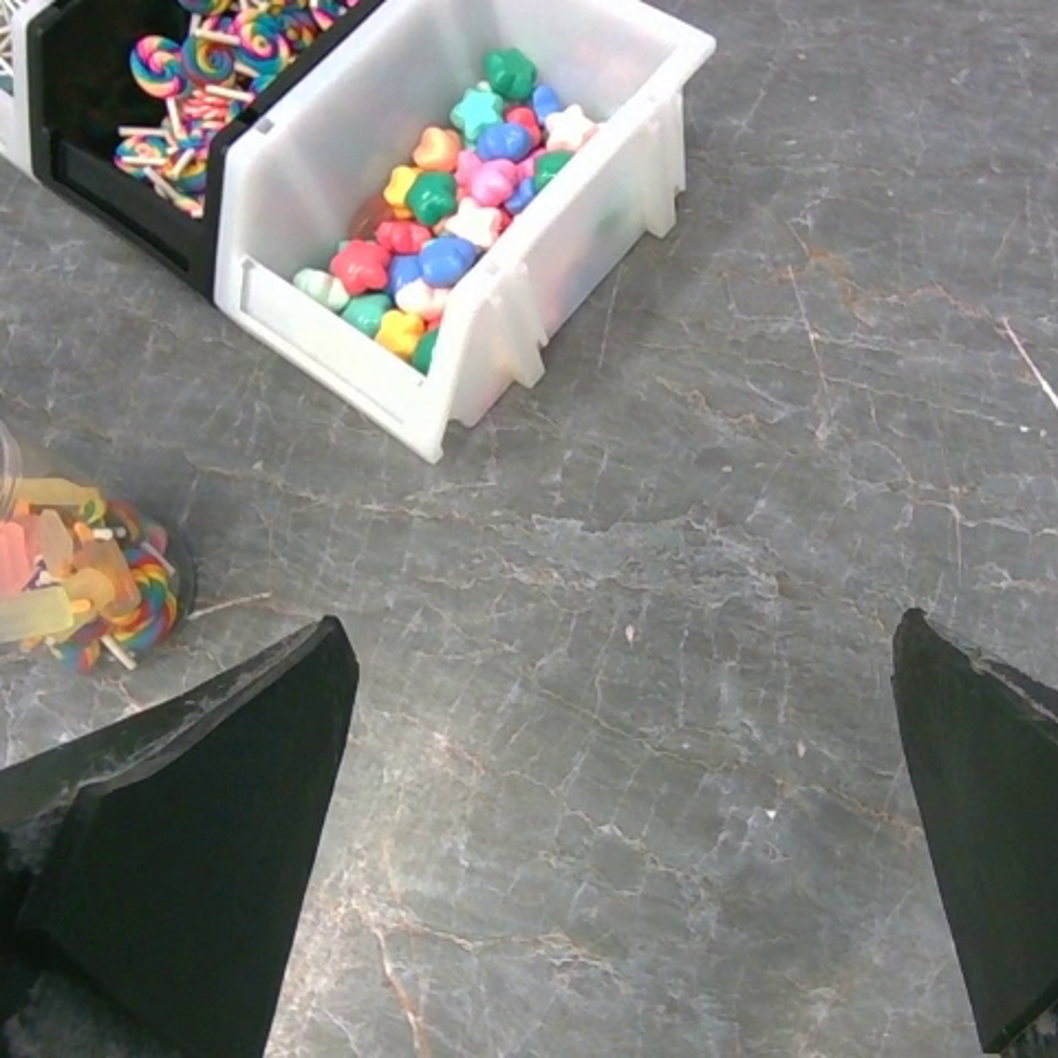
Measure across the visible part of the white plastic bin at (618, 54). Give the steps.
Physical size ≈ 13.1 cm
Edge pixels: (330, 54), (593, 286)
Size in the image = √((593 - 330)² + (286 - 54)²) = 351 px
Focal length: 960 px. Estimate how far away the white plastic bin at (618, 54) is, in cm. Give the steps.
Distance = focal length · physical size / size in the image = 960 · 13.1 / 351 = 35.8 cm
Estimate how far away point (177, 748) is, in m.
0.093
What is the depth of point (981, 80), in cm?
42.8
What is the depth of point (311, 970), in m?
0.316
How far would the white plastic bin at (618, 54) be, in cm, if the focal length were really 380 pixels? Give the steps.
Distance = focal length · physical size / size in the image = 380 · 13.1 / 351 = 14.2 cm
